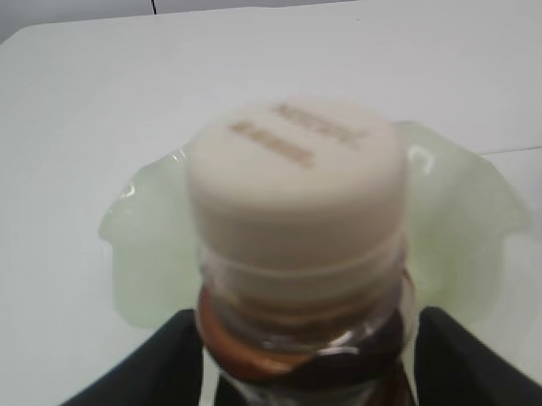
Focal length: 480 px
(1) What two moves in the plane perpendicular to the gripper's axis would put the TCP in line with the bottle, in inches?
Solution: right 0.1, up 2.2
(2) How far does the camera sit from the bottle, in inches? Digits only.
Solution: 2.4
